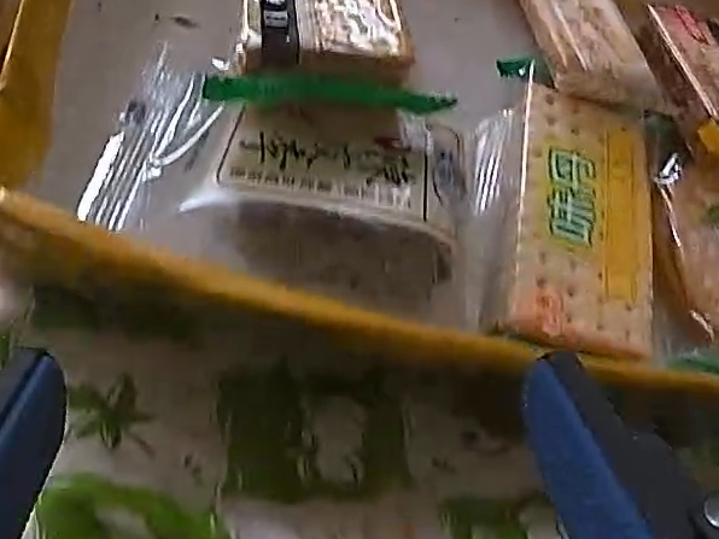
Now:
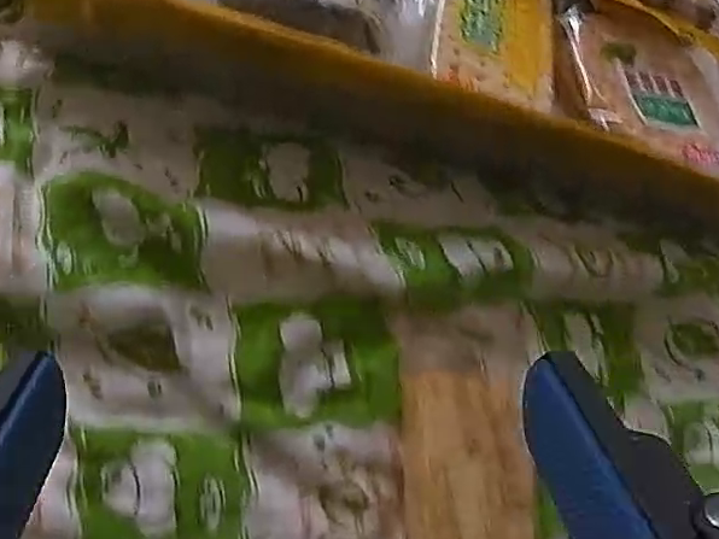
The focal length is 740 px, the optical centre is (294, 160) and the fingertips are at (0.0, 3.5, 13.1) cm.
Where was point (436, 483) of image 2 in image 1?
out of view
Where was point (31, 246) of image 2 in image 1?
out of view
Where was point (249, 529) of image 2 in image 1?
out of view
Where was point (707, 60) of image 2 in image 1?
out of view
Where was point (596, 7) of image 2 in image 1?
[697, 159]
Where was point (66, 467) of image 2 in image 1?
out of view
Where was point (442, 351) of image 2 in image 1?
out of view
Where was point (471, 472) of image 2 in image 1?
out of view
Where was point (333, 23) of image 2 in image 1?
[393, 251]
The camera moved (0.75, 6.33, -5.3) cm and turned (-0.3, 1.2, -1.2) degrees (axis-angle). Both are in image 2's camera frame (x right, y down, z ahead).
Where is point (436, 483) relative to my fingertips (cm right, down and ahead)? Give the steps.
In image 1: out of view, so can't triangulate
Depth ≈ 16.9 cm
Right of the camera ≈ 3.5 cm
Down from the camera ≈ 8.0 cm
Offset = (right, down, depth) − fingertips = (3.5, 8.0, 16.9) − (0.0, 3.5, 13.1) = (3.5, 4.5, 3.8) cm
Between the fingers? no
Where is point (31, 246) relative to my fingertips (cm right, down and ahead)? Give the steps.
In image 1: out of view, so can't triangulate
Depth ≈ 18.3 cm
Right of the camera ≈ -6.8 cm
Down from the camera ≈ 2.2 cm
Offset = (right, down, depth) − fingertips = (-6.8, 2.2, 18.3) − (0.0, 3.5, 13.1) = (-6.8, -1.3, 5.2) cm
Between the fingers? no
